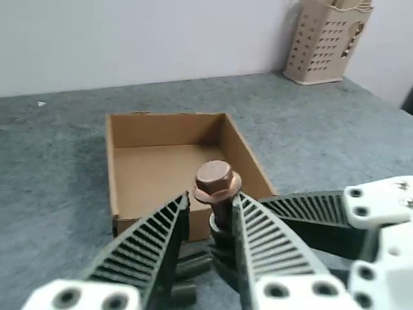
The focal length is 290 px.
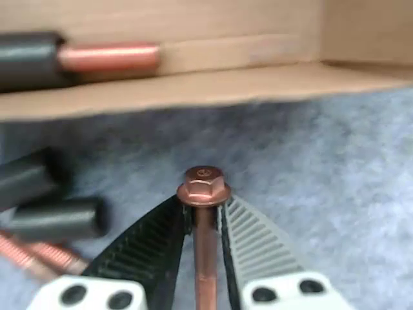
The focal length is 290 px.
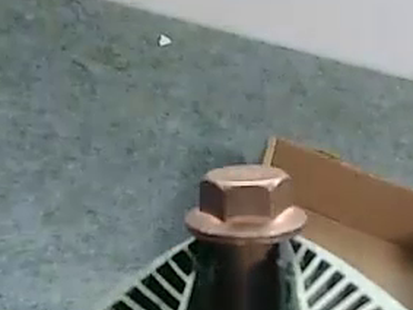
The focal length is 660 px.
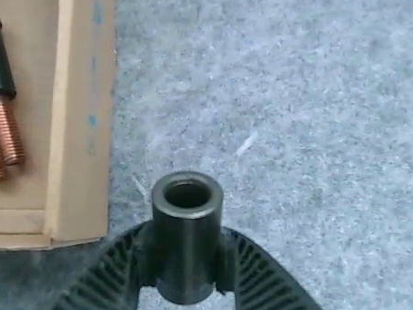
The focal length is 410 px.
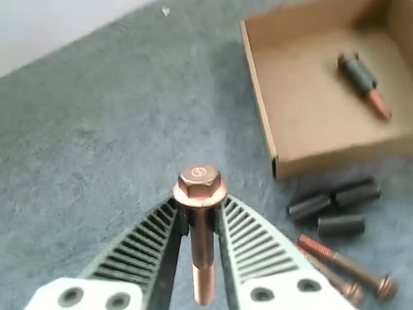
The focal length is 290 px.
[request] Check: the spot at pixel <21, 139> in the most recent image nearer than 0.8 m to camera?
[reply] Yes.
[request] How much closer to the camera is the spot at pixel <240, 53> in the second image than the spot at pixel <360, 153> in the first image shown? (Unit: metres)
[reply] 0.355 m.
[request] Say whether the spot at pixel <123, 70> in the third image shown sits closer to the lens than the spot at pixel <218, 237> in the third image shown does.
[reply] No.
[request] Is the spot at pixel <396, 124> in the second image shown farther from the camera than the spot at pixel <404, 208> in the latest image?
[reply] No.
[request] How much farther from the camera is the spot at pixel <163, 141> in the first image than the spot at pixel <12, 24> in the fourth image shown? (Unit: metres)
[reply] 0.186 m.
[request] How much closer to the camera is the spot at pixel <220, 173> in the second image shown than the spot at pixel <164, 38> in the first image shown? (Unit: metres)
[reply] 0.380 m.
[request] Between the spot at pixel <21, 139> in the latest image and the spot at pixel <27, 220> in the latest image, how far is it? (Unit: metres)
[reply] 0.109 m.
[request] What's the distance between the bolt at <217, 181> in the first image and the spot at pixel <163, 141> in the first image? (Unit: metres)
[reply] 0.280 m.
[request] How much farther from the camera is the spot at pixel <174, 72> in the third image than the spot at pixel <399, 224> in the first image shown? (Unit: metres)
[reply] 0.376 m.
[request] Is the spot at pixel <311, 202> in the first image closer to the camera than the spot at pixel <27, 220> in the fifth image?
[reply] Yes.
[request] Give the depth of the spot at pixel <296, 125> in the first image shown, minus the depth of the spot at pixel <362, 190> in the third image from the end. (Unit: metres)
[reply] 0.082 m.
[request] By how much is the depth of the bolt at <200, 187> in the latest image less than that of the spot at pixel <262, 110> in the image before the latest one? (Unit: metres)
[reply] 0.078 m.
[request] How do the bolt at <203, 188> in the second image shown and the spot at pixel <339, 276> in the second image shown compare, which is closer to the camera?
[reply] The bolt at <203, 188> in the second image shown.
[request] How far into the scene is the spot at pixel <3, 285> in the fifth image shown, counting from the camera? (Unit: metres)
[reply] 0.288 m.
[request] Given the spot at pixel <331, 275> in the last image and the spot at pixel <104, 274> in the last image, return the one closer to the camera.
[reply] The spot at pixel <104, 274> in the last image.
